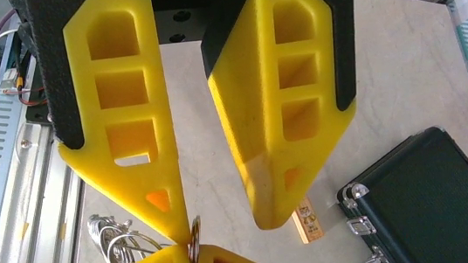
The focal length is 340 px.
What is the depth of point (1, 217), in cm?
41.6
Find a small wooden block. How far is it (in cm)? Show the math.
Pixel: (308, 226)
Edges: (296, 224), (316, 215)
Span in the image = sqrt((316 - 296)**2 + (224 - 215)**2) = 22 px
Actual span ~ 3.2 cm
Depth = focal length * actual span / span in the image = 340 * 3.2 / 22 = 49.5 cm
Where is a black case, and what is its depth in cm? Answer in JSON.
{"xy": [409, 205], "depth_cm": 46.5}
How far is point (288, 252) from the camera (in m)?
0.47
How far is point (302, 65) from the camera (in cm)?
8.9
